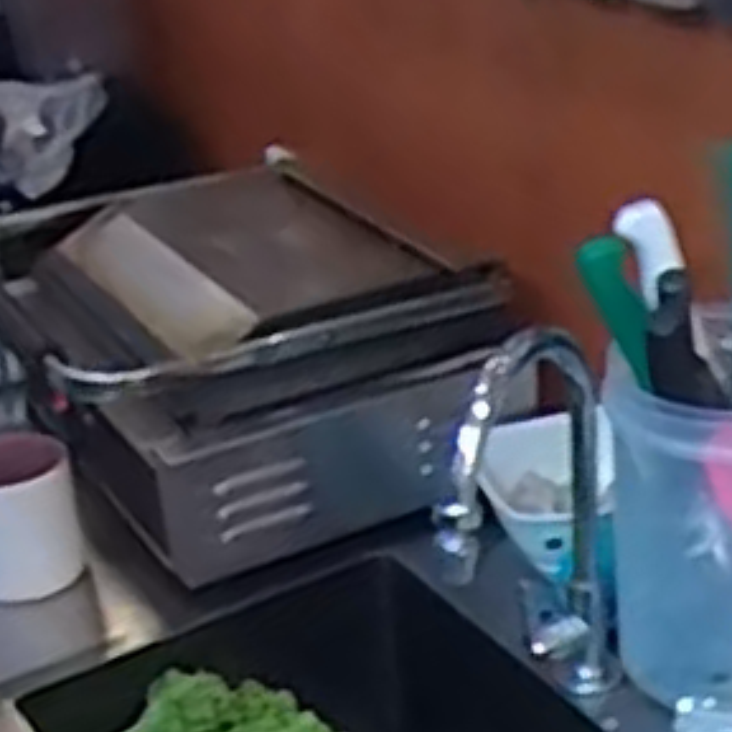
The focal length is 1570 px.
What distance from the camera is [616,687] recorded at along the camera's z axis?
1.006 m

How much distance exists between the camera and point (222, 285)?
1272mm

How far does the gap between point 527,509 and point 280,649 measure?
205 millimetres

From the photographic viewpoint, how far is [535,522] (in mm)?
1088

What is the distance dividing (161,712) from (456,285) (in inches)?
14.57

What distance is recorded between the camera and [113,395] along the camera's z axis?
105.8 centimetres

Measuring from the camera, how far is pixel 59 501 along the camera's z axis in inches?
45.95

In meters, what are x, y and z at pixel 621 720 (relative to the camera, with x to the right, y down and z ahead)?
(0.165, 0.229, 0.993)

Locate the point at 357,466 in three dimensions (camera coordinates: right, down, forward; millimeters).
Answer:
(-6, 73, 1140)

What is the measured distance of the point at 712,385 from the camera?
94.1 cm

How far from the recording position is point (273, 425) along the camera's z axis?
1.136 meters

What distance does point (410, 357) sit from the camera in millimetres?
1158

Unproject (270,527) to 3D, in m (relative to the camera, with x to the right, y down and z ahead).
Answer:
(-0.068, 0.116, 1.129)

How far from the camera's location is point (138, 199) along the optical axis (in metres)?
1.352

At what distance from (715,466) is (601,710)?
0.653 feet
